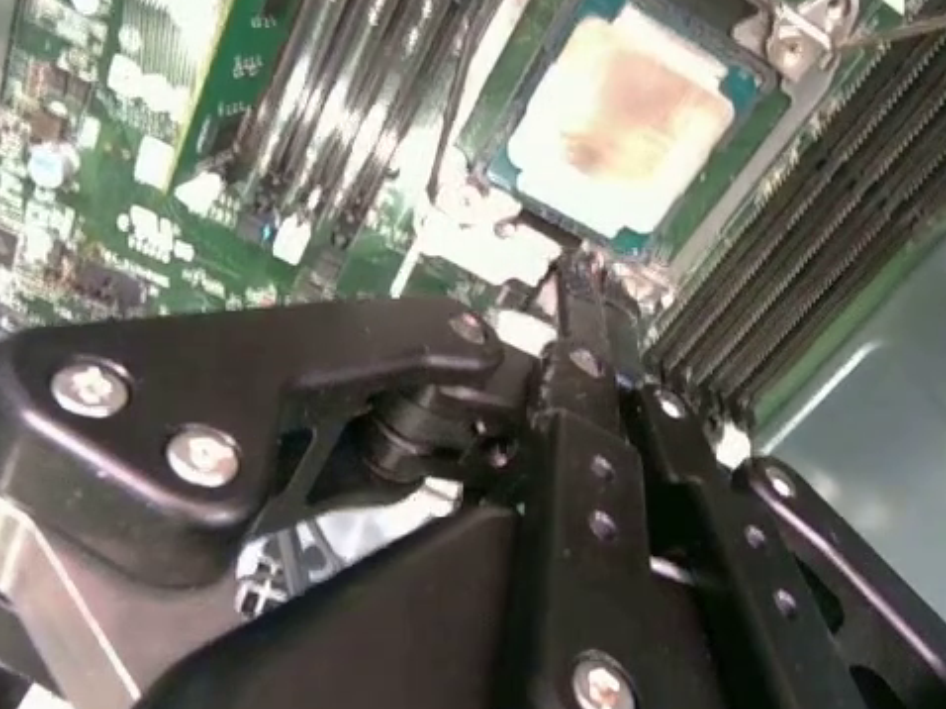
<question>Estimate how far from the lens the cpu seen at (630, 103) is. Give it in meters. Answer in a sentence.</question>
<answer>The camera is separated from the cpu seen at (630, 103) by 0.18 meters.</answer>
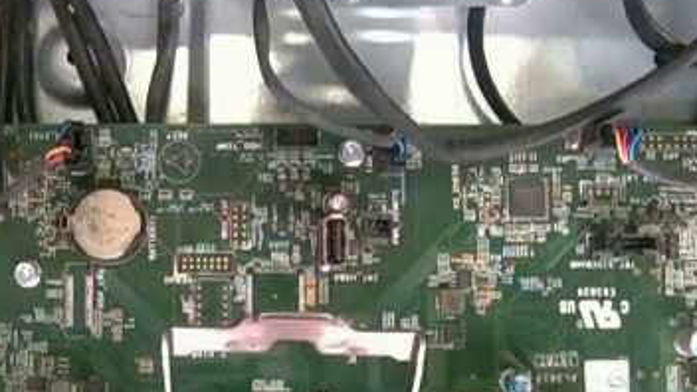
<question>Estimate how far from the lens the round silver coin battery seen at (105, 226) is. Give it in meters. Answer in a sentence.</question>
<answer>The camera is separated from the round silver coin battery seen at (105, 226) by 0.22 meters.</answer>
